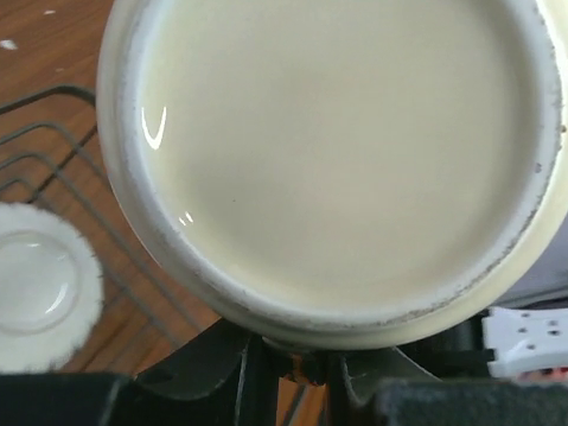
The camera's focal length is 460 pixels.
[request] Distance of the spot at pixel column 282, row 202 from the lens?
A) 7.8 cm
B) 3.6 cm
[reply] A) 7.8 cm
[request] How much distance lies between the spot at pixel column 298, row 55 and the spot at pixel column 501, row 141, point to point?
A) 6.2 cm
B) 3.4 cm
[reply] B) 3.4 cm
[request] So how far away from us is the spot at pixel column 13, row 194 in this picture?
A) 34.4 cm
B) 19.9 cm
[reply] A) 34.4 cm
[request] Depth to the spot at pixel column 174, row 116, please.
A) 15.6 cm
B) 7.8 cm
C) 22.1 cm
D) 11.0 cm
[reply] B) 7.8 cm
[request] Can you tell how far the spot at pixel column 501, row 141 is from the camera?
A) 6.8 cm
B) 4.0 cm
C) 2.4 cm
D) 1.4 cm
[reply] A) 6.8 cm
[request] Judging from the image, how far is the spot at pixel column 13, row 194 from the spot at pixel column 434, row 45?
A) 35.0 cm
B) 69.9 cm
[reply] A) 35.0 cm
